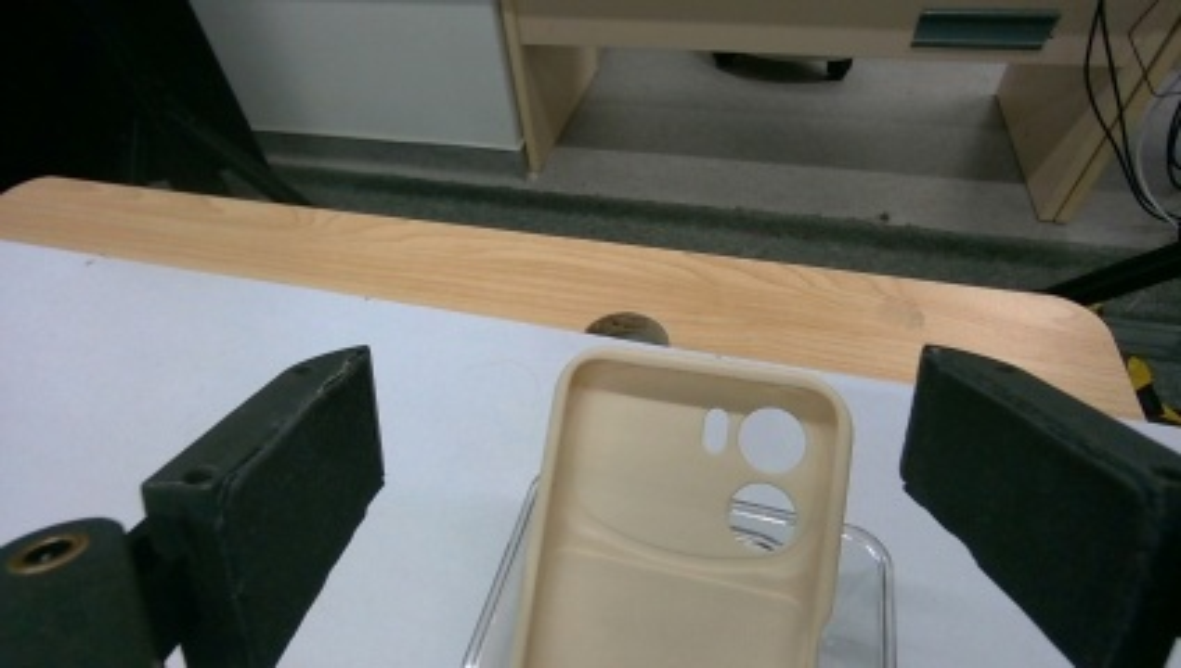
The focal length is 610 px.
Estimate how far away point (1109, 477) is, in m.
0.063
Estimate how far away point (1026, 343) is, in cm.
31.2
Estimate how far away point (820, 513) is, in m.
0.160
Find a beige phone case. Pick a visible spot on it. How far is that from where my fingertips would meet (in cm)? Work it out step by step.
Where the fingertips would meet: at (636, 378), depth ≈ 11.2 cm
Beige phone case: at (653, 591), depth ≈ 16.6 cm
Forward = object depth − fingertip depth = 16.6 − 11.2 = 5.4 cm
Right of the fingertips ≈ 0.9 cm
Down from the fingertips ≈ 6.3 cm
Straight-line distance = √(forward² + right² + down²) = √(5.4² + 0.9² + 6.3²) = 8.3 cm
